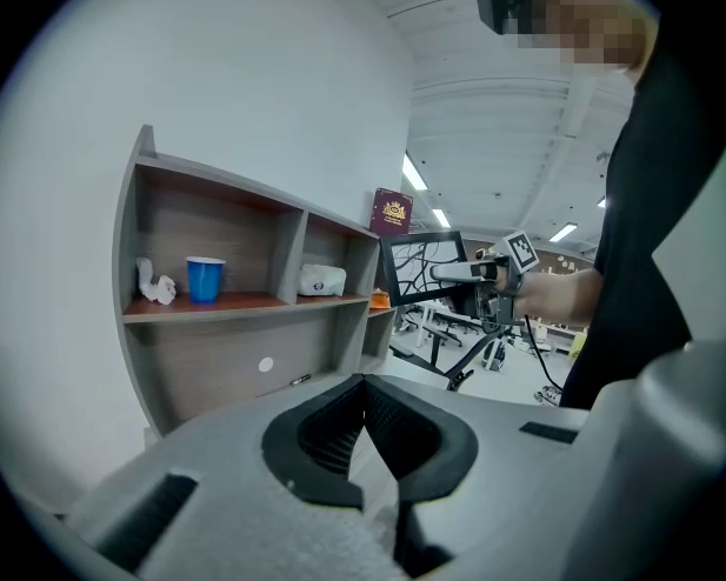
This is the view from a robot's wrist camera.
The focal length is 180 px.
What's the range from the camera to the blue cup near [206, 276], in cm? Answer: That's 25.1 centimetres.
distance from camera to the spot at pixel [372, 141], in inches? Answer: 24.9 inches or so.
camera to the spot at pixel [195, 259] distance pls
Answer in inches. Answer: That's 9.3 inches.
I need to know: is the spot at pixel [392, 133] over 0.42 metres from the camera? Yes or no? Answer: Yes.
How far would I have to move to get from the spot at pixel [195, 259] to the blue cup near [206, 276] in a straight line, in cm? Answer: 3.7 centimetres
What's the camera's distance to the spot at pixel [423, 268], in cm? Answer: The camera is 28.0 centimetres from the spot at pixel [423, 268].
